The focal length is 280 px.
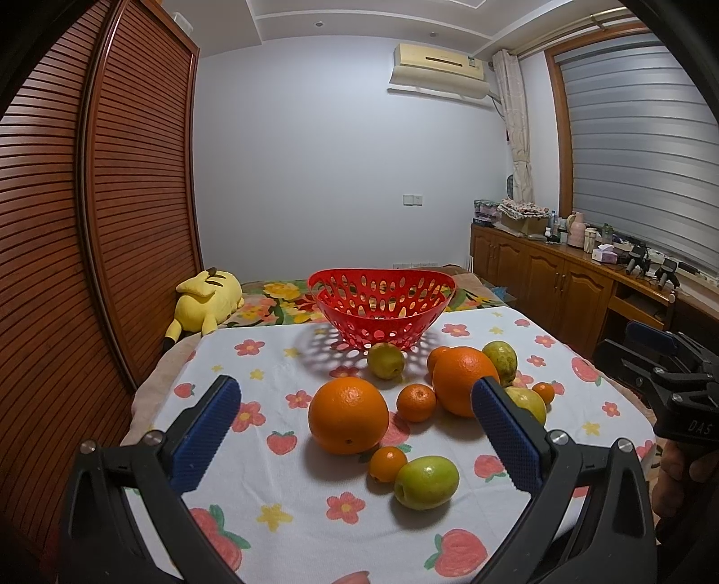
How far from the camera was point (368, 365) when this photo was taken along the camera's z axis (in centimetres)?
37.6

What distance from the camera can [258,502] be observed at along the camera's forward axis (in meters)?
0.192

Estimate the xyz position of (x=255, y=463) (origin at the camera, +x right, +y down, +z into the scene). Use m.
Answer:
(-0.106, 0.173, 0.237)

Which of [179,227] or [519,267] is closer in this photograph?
[179,227]

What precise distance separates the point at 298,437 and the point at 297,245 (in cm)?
209.9

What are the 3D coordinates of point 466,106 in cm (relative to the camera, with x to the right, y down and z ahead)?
(100.2, -175.4, 193.9)

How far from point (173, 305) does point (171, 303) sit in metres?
0.019

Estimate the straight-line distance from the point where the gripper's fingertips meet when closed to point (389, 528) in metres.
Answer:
0.170

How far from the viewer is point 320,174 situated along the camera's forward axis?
205.3 cm

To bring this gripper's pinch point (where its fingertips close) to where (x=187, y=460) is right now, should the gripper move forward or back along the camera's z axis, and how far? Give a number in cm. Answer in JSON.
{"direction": "back", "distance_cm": 7.1}

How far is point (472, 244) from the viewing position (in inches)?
94.36

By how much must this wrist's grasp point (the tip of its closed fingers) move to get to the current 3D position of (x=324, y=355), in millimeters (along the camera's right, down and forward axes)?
(-53, 58, 304)

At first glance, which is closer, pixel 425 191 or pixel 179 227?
pixel 179 227

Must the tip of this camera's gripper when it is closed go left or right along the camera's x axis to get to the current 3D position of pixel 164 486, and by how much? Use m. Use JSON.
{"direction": "left", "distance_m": 0.046}

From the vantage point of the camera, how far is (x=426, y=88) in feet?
6.035

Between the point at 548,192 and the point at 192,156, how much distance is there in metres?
2.475

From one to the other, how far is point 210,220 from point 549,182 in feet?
9.317

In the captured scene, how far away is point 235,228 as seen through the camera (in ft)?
6.901

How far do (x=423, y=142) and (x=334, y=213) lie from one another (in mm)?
996

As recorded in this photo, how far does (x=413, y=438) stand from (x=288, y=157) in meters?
2.197

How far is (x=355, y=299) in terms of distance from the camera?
0.549 meters

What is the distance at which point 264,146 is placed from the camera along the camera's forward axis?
6.196 ft

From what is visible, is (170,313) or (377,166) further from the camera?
(377,166)

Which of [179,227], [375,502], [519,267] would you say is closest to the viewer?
[375,502]

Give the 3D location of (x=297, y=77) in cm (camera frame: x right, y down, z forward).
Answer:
(-49.2, -180.3, 169.1)

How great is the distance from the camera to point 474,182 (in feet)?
7.311

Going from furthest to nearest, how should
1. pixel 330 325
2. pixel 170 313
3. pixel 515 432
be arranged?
pixel 170 313 → pixel 330 325 → pixel 515 432
